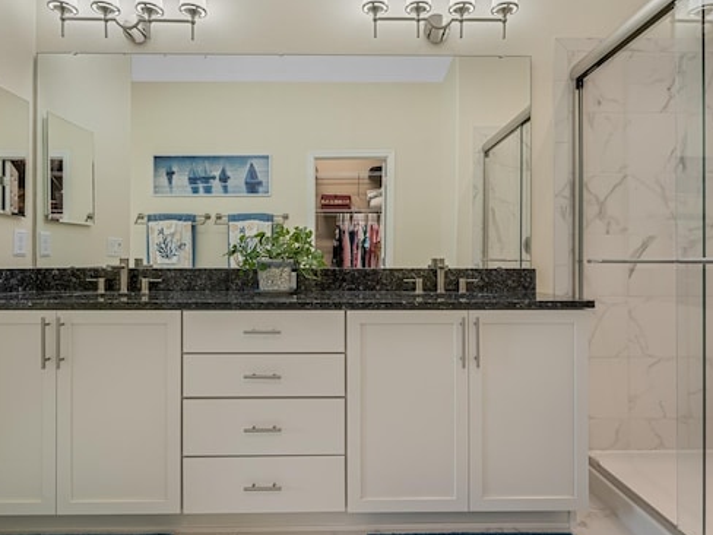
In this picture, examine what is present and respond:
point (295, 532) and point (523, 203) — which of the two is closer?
point (295, 532)

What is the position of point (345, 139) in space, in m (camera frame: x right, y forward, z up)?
(-0.05, 2.47, 0.58)

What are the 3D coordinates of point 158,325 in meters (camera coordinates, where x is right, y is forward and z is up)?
(-0.69, 1.91, -0.20)

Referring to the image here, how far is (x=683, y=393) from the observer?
2.05m

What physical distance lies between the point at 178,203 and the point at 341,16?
1.14 m

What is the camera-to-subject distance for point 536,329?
1952 millimetres

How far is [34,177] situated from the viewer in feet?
8.05

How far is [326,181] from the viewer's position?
247 cm

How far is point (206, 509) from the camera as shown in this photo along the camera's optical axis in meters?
1.93

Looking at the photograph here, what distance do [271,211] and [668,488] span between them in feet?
6.49

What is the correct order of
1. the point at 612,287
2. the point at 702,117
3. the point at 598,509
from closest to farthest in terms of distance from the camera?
1. the point at 702,117
2. the point at 598,509
3. the point at 612,287

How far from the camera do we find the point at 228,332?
192cm

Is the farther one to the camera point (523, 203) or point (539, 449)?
point (523, 203)

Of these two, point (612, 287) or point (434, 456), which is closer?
point (434, 456)

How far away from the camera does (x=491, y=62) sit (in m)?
2.50

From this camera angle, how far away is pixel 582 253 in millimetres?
2525

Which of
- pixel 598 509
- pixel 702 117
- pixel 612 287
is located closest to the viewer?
pixel 702 117

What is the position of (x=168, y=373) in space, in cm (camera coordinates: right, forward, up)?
(-65, 191, -37)

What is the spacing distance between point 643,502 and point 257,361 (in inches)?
59.2

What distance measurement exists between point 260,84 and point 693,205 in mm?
1798

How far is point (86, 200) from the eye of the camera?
2499mm

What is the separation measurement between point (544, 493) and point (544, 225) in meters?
1.17

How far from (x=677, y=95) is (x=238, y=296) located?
1855 mm
